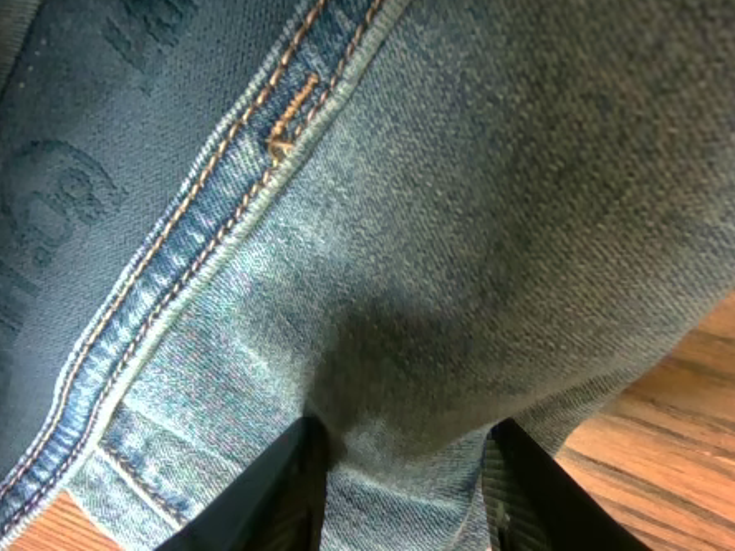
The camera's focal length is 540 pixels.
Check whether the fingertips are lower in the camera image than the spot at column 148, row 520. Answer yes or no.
No.
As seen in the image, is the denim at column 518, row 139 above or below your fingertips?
Above.
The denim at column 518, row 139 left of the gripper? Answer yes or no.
No.
